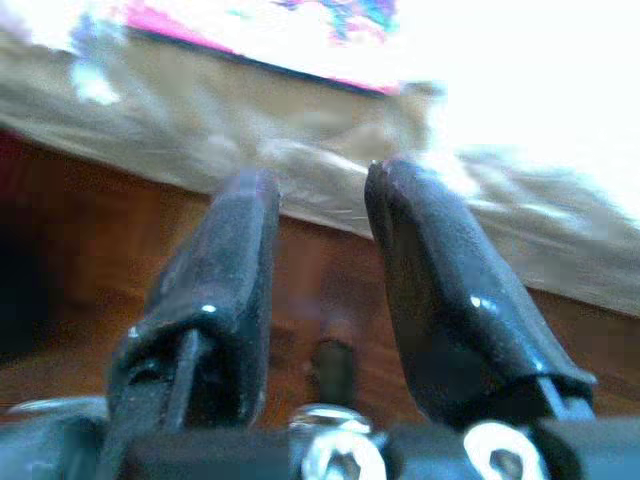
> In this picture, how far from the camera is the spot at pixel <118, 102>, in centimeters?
34.5 centimeters
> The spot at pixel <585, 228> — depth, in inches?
12.1 inches
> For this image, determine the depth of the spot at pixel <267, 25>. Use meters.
0.292 meters
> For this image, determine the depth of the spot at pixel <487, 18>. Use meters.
0.288 meters
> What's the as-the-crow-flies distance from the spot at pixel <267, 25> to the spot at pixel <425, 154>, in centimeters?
15.2 centimeters
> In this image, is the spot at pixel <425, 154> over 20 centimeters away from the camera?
yep
